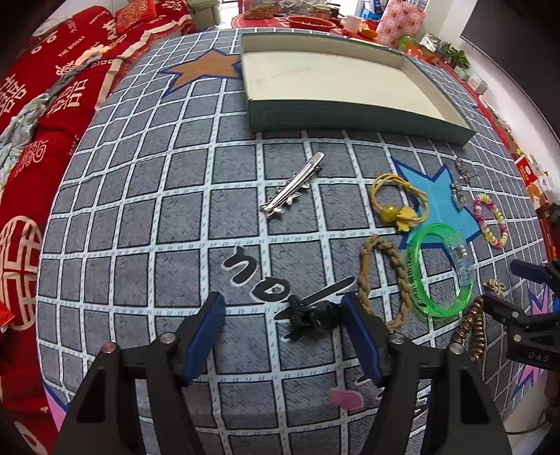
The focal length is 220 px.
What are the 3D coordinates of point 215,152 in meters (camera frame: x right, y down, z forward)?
(-0.054, -0.070, 0.158)

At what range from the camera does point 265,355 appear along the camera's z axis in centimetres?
11.4

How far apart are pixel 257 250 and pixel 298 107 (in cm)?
11.4

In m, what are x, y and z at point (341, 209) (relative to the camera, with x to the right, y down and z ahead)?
(0.042, -0.021, 0.148)

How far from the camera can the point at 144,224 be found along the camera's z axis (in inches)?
5.30

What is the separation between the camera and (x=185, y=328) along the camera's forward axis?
8.0 centimetres

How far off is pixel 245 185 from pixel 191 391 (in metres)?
0.145

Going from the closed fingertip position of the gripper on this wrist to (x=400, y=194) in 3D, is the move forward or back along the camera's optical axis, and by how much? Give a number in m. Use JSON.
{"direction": "forward", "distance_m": 0.028}

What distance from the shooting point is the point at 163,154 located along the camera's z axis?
156 millimetres

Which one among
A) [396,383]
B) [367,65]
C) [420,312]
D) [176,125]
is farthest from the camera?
[367,65]

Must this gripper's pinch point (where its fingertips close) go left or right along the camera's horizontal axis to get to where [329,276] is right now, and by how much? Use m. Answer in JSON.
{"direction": "right", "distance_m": 0.029}

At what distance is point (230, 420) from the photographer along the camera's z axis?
96 millimetres

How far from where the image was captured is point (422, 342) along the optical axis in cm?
11.9

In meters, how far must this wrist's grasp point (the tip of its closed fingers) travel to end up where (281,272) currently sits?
0.015

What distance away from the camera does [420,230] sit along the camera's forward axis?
0.140 meters

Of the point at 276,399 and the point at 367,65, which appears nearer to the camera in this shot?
the point at 276,399

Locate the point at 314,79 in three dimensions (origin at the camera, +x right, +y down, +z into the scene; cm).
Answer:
(3.7, -18.7, 20.2)

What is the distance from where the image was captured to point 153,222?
0.136 m

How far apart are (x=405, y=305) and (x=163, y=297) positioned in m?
0.159

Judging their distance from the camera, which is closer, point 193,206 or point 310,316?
point 310,316

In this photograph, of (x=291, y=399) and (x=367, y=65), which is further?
(x=367, y=65)

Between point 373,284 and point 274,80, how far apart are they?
0.229 meters

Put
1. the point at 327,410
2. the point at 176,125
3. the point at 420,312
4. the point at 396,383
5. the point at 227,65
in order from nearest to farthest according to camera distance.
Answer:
the point at 396,383 < the point at 327,410 < the point at 420,312 < the point at 176,125 < the point at 227,65

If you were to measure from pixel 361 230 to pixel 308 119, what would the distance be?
0.101 metres

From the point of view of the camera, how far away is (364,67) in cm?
23.6

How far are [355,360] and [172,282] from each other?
12.6 centimetres

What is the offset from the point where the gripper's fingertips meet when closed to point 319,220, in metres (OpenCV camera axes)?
(0.025, -0.048, 0.014)
